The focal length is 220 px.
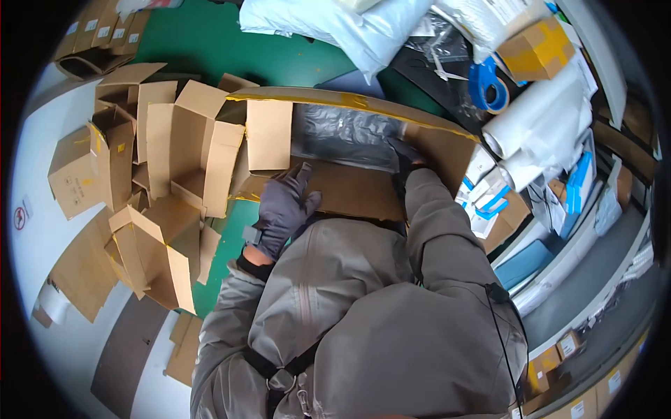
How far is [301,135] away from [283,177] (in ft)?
1.110

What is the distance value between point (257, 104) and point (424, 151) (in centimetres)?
45.9

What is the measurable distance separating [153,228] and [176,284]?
36.3 cm

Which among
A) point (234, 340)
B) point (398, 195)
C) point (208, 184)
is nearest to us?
point (234, 340)

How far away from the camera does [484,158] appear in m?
0.836

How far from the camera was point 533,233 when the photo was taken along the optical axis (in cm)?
104.2

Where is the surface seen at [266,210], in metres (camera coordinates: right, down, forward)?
(-0.146, -0.007, 0.407)

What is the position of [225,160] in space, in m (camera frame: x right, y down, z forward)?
(-0.453, -0.208, 0.743)

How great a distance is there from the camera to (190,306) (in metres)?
0.790

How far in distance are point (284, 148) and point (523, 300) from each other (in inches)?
62.49

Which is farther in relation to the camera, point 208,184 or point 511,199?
point 511,199

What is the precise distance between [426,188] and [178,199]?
106.7 cm

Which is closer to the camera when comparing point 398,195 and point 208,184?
point 398,195

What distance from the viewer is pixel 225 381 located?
16.1 cm

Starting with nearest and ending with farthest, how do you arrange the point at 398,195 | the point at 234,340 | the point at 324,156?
the point at 234,340, the point at 398,195, the point at 324,156

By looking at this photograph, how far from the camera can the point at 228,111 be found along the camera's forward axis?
63.6 centimetres

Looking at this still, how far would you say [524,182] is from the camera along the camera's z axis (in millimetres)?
441

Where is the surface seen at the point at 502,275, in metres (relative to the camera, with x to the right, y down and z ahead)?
(1.153, 0.440, 1.163)

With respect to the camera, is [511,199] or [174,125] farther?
[511,199]

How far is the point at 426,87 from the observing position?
0.428 m

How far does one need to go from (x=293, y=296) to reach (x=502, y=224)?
134.2 cm

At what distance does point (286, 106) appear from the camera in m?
0.482

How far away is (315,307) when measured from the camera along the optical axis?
246 millimetres
